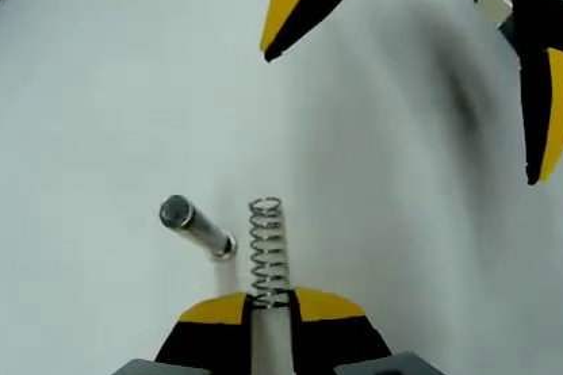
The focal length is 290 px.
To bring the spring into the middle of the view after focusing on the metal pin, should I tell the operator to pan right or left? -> right
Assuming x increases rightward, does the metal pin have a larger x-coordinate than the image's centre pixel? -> no
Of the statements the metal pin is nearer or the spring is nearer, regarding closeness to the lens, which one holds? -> the metal pin is nearer
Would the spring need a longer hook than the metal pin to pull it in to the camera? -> yes
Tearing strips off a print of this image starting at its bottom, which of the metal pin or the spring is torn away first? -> the spring
